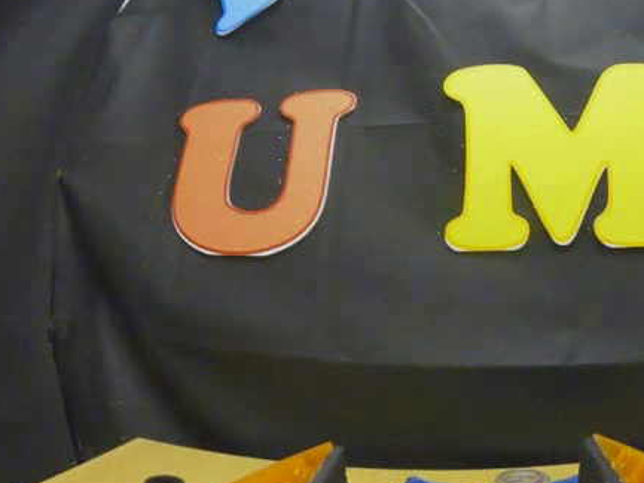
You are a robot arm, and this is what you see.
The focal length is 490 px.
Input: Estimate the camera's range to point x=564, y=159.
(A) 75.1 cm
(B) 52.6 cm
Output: (B) 52.6 cm
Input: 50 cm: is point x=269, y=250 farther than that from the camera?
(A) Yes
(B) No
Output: (A) Yes
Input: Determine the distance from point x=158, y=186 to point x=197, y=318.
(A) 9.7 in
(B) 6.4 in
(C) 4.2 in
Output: (A) 9.7 in
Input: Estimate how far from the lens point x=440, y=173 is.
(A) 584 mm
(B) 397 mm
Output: (A) 584 mm
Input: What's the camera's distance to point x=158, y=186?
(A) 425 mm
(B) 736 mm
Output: (B) 736 mm
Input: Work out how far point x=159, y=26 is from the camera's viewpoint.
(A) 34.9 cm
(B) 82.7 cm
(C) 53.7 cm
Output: (B) 82.7 cm
